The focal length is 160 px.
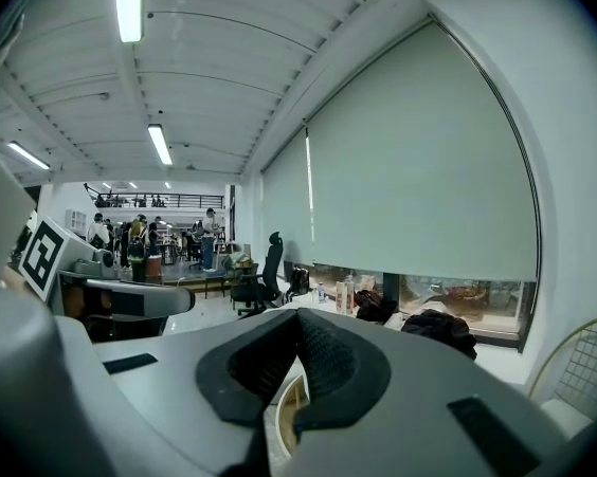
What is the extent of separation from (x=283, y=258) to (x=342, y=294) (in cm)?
127.8

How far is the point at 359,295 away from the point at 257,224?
254.7cm

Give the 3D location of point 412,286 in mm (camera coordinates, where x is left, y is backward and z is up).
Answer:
(-945, -1152, -408)

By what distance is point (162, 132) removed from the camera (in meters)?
1.520

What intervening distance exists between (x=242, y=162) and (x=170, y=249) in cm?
408.1

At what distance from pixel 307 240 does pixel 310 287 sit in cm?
60.9

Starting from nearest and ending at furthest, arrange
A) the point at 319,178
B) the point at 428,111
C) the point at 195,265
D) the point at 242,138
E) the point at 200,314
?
the point at 428,111
the point at 319,178
the point at 200,314
the point at 242,138
the point at 195,265

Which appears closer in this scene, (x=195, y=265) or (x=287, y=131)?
(x=287, y=131)

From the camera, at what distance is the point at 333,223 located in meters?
1.478

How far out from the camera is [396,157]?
2.953ft

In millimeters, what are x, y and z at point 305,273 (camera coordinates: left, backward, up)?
(-83, -1922, -425)

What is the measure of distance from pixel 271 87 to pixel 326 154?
3.928 ft

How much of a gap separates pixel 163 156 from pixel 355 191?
3.067m

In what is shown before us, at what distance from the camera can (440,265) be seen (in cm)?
71.9

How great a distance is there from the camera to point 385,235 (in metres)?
1.028

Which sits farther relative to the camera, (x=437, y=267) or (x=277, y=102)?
(x=277, y=102)

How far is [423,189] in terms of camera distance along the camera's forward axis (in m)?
0.778

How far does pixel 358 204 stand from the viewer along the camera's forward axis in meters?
1.219

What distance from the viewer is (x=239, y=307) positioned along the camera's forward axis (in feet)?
7.523

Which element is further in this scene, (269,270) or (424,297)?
(269,270)

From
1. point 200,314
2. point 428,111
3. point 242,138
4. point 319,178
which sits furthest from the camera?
point 242,138

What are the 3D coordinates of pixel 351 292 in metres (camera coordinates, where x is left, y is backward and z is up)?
(-0.456, -1.306, -0.466)

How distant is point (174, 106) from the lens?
1.436 metres
